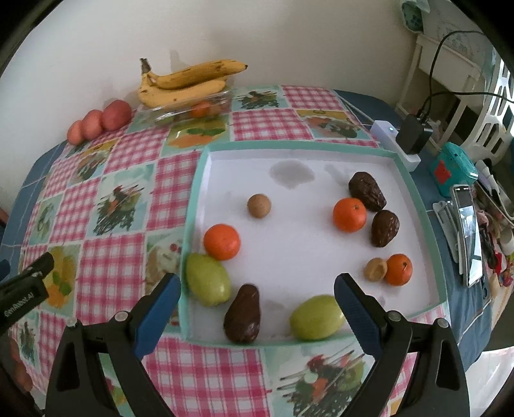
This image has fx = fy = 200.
camera frame is x right, y down, z forward. where is the wrinkled dark avocado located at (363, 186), in inches?
(5.0, -1.6, 8.1)
